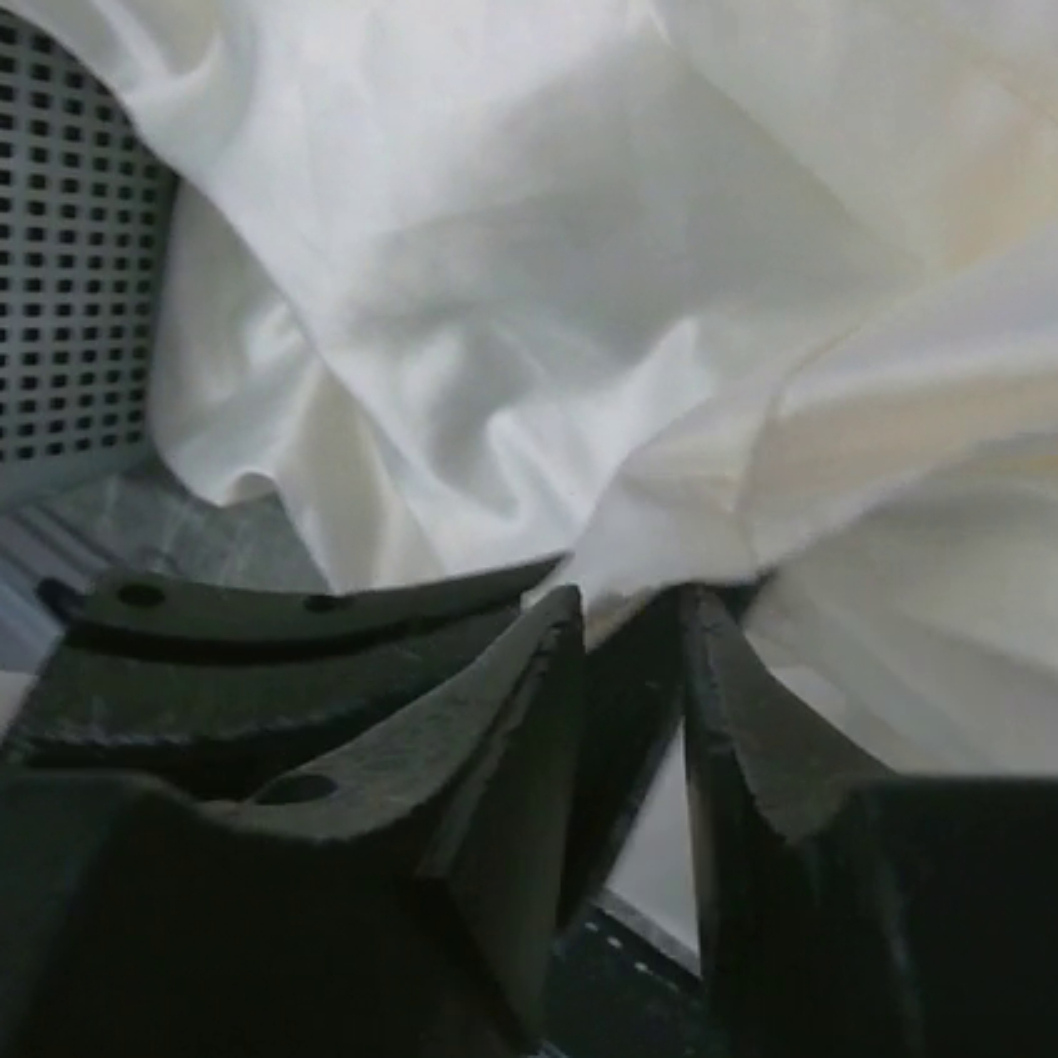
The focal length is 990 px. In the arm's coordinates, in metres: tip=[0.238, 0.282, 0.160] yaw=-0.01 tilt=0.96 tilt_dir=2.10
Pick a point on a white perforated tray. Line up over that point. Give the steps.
White perforated tray: pixel (63, 201)
Spot straight below the gripper: (698, 593)
Offset right in the image ≈ -0.354 m
Offset up in the image ≈ 0.114 m
Image right, in the arm's axes = (cos(yaw), sin(yaw)) = (cos(-0.01), sin(-0.01)) = (1.000, -0.010)
Image up, in the arm's axes = (-sin(yaw), cos(yaw)) = (0.010, 1.000)
Move = offset right × image right + offset up × image up = -0.354 × (1.000, -0.010) + 0.114 × (0.010, 1.000) = (-0.353, 0.118) m
New position = tip + move = (0.238, 0.282) + (-0.353, 0.118) = (-0.115, 0.400) m
Distance to move = √((-0.353)² + 0.118²) = 0.372 m
Lined up to begin with (within 0.02 m)? 0.372 ≥ 0.02, so no
